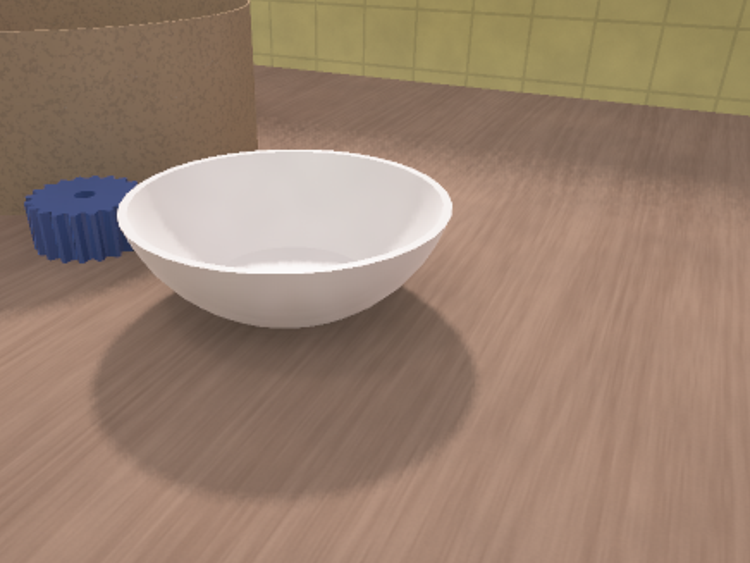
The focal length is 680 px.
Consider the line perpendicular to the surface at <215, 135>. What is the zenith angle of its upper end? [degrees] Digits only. 90
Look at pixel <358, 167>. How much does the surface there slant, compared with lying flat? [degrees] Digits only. 69
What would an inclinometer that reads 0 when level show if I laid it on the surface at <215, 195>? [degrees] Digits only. 61
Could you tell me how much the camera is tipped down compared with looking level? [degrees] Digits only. 28
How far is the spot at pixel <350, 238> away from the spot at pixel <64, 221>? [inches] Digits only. 4.5
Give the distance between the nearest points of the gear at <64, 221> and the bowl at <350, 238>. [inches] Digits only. 0.9
